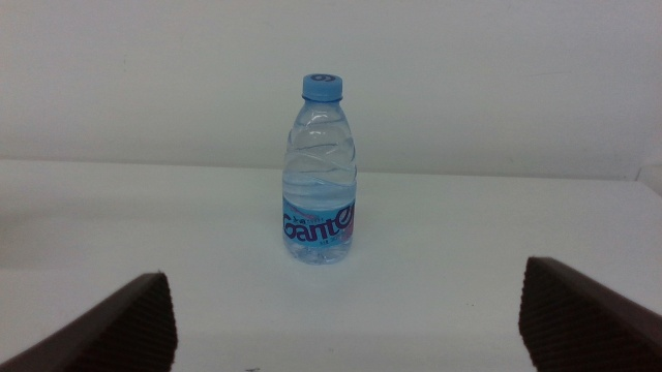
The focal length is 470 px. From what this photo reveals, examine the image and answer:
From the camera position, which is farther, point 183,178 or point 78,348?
point 183,178

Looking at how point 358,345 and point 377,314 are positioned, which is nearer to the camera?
point 358,345

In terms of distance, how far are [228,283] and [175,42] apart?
0.333 m

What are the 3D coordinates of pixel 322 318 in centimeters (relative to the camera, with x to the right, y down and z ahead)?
(-0.7, 10.7, 37.7)

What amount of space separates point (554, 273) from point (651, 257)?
0.486 meters

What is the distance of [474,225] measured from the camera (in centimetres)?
52.0

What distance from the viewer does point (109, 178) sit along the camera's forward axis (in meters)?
0.568

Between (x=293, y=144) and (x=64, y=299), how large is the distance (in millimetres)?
222

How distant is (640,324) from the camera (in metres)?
0.081

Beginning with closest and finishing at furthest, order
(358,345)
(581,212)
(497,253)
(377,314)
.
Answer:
(358,345)
(377,314)
(497,253)
(581,212)

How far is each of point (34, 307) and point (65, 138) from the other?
345mm

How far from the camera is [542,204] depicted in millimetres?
578

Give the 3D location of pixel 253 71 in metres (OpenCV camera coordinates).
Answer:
(-0.099, -0.146, 0.604)

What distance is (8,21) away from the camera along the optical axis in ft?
1.851

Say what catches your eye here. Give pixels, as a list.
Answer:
- water bottle (320, 169)

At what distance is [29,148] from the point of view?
64.7 centimetres

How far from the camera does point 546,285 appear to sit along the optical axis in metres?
0.105

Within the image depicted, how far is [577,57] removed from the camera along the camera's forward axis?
0.601 meters
